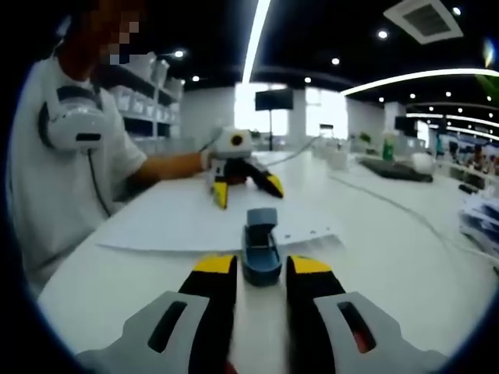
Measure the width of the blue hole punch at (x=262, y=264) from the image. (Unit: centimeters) About 2.5 centimeters
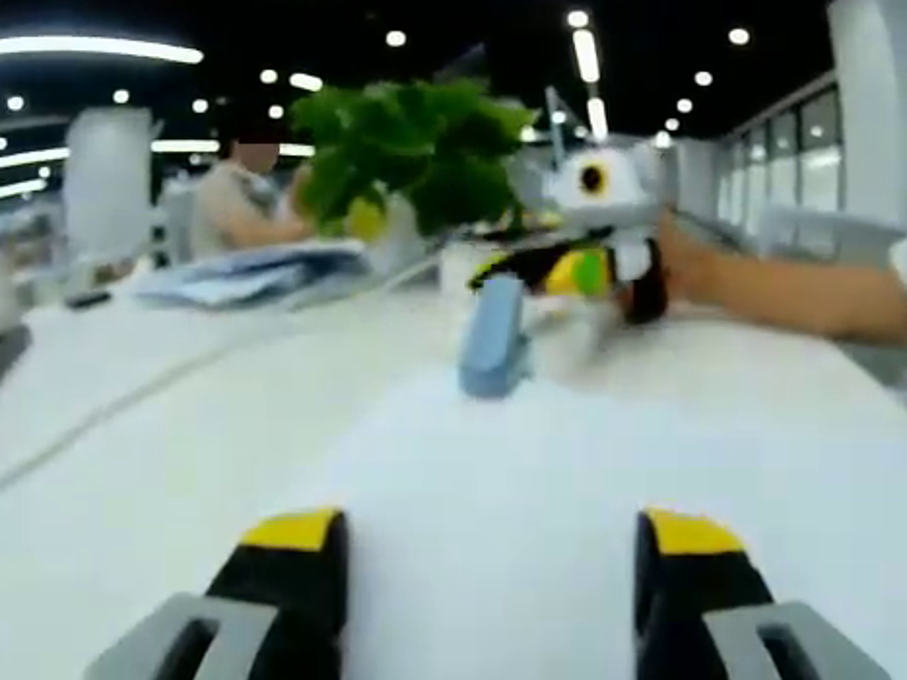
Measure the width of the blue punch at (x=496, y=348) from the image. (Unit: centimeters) About 2.8 centimeters
